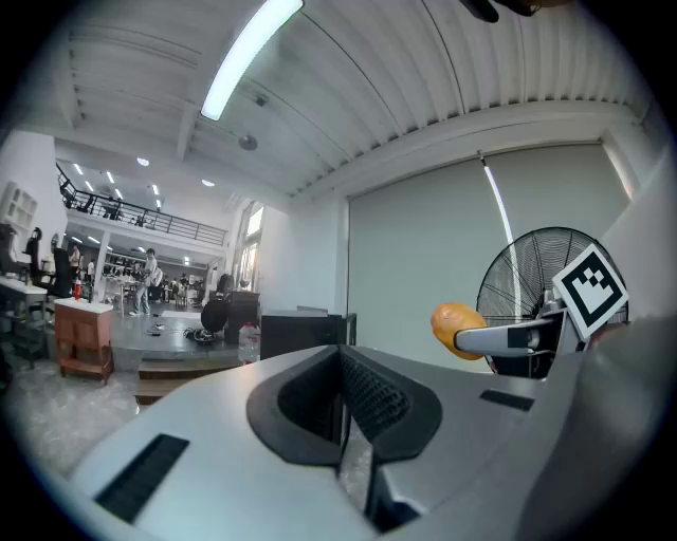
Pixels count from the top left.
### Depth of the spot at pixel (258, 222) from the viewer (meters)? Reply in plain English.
The spot at pixel (258, 222) has a depth from the camera of 5.200 m.

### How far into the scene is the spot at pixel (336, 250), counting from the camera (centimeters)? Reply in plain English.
The depth of the spot at pixel (336, 250) is 216.6 cm.

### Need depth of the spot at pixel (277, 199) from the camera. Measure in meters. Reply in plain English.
The camera is separated from the spot at pixel (277, 199) by 2.842 m.

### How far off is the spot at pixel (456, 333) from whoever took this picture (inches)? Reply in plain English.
The camera sees the spot at pixel (456, 333) at a depth of 6.2 in.

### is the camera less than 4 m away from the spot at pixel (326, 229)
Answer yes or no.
yes

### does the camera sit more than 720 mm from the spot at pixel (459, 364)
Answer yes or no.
yes

